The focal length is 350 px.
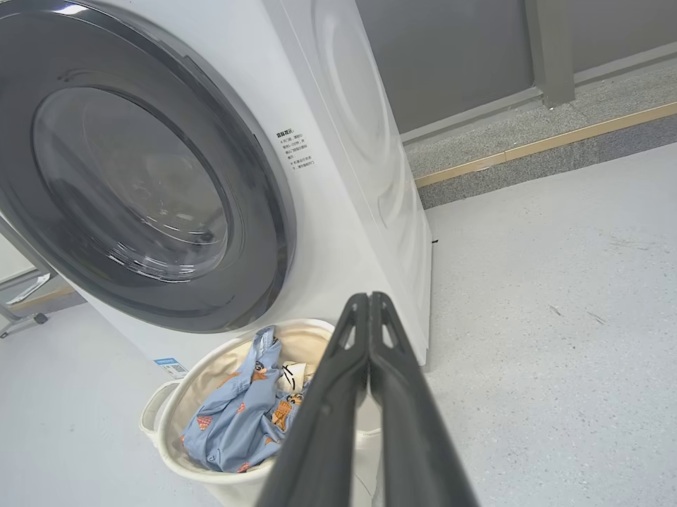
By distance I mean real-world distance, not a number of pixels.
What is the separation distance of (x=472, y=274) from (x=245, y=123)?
2.028ft

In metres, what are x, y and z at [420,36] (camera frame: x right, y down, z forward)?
(0.275, -0.733, 1.138)

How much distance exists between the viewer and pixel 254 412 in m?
0.484

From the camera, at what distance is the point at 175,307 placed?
1.986 ft

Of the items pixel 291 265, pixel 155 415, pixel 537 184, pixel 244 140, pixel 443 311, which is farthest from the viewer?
pixel 537 184

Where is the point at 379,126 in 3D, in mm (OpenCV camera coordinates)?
(75, -239, 645)

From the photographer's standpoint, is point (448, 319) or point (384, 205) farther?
point (448, 319)

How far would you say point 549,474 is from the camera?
1.403ft

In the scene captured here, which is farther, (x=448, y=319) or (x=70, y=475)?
(x=70, y=475)

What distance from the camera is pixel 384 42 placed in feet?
3.802

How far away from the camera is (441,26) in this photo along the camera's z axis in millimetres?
1113

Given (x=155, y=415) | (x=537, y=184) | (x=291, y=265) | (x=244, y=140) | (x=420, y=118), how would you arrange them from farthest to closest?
(x=420, y=118) → (x=537, y=184) → (x=155, y=415) → (x=291, y=265) → (x=244, y=140)

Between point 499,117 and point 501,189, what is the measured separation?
32.3cm

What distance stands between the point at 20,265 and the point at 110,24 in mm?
2274

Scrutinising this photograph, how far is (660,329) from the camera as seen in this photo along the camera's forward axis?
503 millimetres

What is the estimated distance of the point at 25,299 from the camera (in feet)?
6.151

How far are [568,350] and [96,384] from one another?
1329 mm

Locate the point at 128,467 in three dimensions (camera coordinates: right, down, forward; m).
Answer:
(-0.459, 0.471, 0.784)

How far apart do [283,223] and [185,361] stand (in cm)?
51.6

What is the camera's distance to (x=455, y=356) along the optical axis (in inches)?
25.19

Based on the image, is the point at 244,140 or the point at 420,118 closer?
the point at 244,140

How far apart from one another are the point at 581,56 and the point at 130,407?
176.5 cm

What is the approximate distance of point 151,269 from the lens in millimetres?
625
